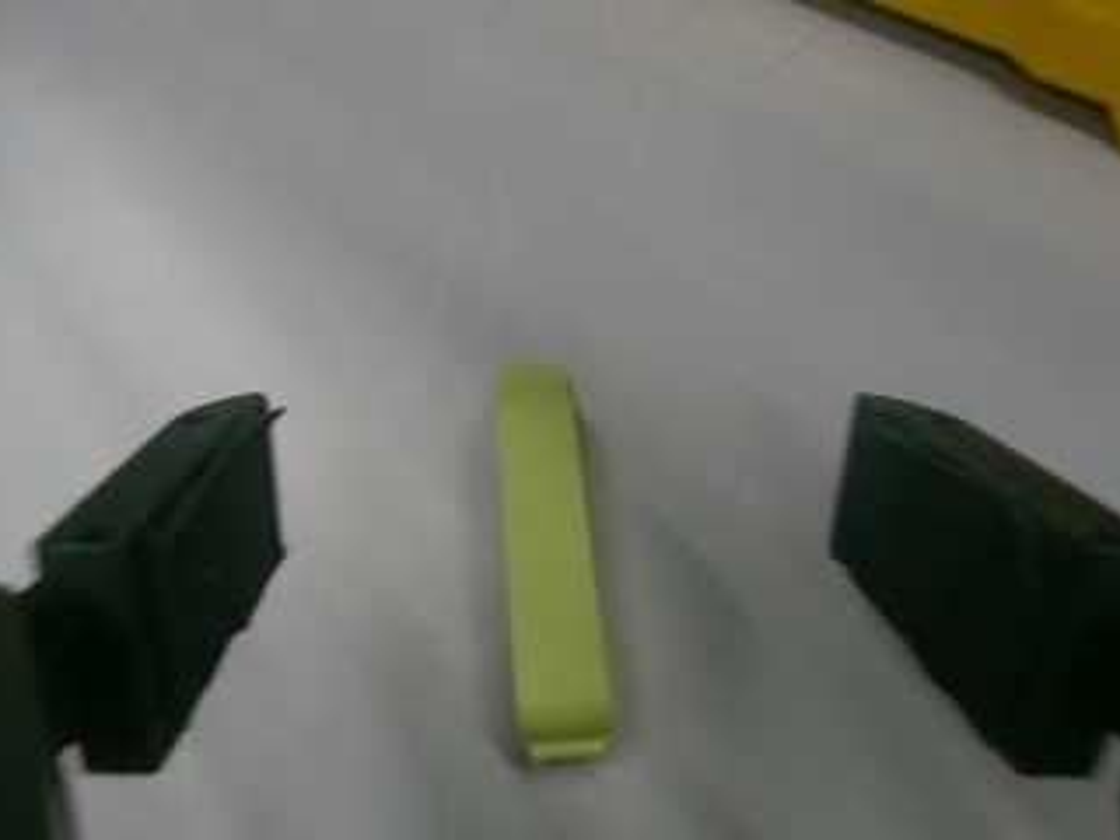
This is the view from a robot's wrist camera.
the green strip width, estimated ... 1.2 centimetres
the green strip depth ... 10.4 centimetres
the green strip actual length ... 6.4 centimetres
